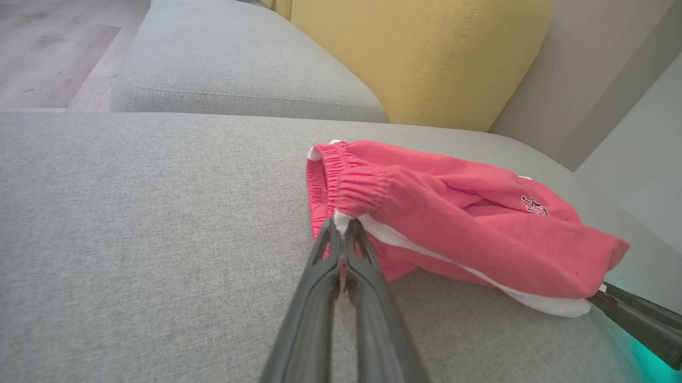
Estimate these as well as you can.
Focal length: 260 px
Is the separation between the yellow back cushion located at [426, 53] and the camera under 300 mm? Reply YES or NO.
NO
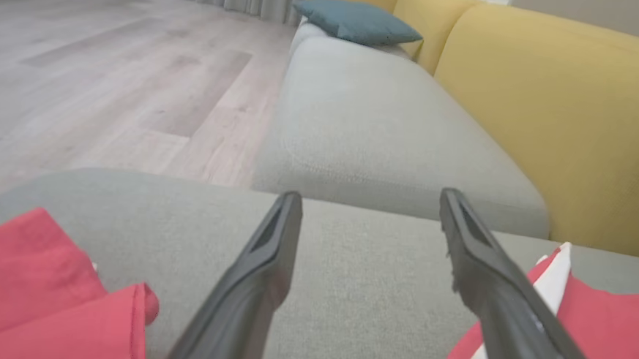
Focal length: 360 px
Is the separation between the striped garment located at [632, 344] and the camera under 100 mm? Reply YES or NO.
NO
